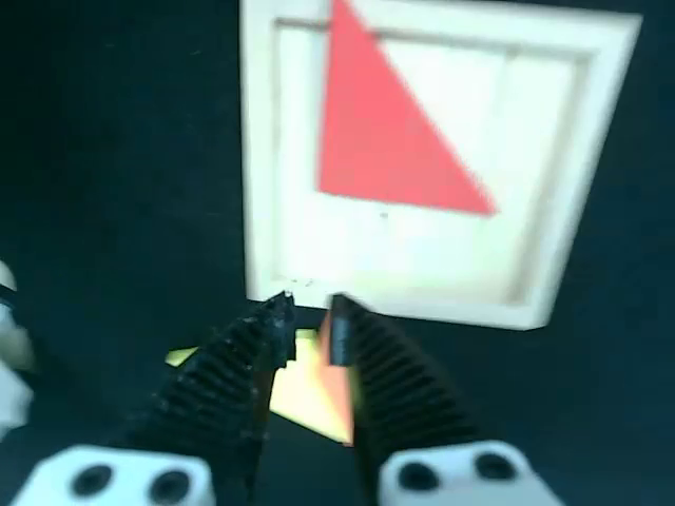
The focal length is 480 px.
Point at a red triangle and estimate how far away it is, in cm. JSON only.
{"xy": [385, 148], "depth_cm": 17.6}
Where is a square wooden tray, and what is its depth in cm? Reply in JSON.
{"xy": [264, 158], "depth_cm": 18.3}
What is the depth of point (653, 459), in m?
0.263
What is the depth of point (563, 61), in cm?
16.5
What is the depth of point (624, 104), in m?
0.174
